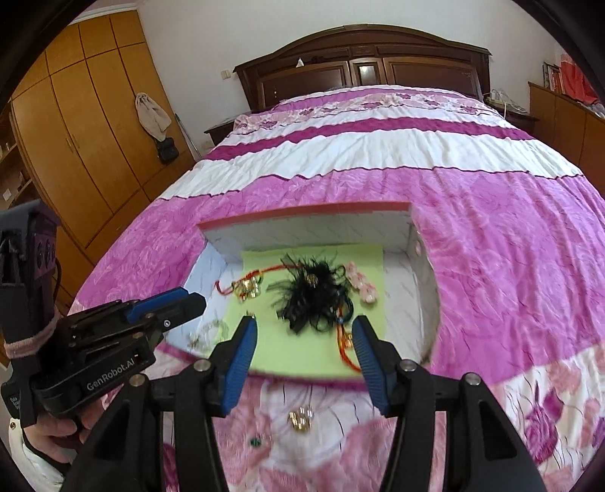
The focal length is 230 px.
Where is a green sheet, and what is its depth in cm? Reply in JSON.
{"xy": [309, 354], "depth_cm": 21.9}
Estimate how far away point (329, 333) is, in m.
0.228
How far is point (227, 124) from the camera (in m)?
1.509
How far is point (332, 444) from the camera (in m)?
0.151
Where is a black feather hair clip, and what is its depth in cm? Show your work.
Pixel: (316, 298)
Edge pixels: (306, 260), (312, 327)
Span in the image = sqrt((312 - 306)**2 + (327 - 260)**2) = 67 px
Real span ~ 7.1 cm
Distance = focal length * real span / span in the image = 230 * 7.1 / 67 = 24.4 cm
